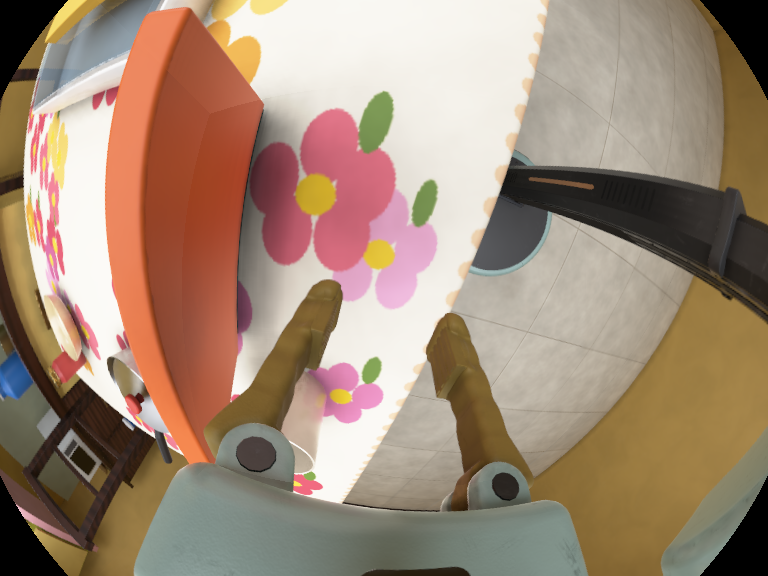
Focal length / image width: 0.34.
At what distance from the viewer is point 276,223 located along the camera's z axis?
7.68 inches

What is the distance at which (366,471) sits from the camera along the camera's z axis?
1.74 meters

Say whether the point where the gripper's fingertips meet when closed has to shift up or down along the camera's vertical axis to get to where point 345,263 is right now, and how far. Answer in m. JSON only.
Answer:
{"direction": "up", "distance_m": 0.038}

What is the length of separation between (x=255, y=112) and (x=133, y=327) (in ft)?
0.45

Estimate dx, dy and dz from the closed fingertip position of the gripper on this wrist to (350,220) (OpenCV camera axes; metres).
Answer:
(-0.027, -0.070, 0.059)

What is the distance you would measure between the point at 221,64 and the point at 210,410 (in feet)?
0.51

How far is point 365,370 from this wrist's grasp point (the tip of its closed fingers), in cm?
14.1

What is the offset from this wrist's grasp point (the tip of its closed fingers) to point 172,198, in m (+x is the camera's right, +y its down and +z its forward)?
(-0.061, -0.043, -0.082)

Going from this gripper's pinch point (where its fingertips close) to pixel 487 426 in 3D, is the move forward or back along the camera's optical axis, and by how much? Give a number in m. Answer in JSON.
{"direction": "back", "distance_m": 0.061}

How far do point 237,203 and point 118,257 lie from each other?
0.385 feet

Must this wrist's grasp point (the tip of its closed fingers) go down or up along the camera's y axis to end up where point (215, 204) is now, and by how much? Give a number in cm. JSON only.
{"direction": "up", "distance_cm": 5.6}

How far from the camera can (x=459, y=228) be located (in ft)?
0.63

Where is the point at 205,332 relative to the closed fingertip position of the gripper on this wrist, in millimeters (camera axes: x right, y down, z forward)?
(-89, 4, -30)

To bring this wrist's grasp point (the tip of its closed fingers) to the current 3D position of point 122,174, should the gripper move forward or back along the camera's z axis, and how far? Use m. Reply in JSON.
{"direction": "back", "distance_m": 0.103}

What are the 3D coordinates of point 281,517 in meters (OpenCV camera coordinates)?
(-0.016, 0.035, 0.026)

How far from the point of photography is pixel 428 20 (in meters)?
0.12

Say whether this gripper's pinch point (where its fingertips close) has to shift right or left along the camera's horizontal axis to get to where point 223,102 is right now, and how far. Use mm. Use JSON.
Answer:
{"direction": "left", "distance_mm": 61}

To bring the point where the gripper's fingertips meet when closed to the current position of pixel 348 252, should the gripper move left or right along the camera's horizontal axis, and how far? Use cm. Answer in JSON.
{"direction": "left", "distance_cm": 3.0}

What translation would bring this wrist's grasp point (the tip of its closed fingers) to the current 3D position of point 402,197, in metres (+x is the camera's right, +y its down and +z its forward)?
(0.012, -0.086, 0.050)

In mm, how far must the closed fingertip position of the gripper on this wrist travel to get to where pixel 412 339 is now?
111
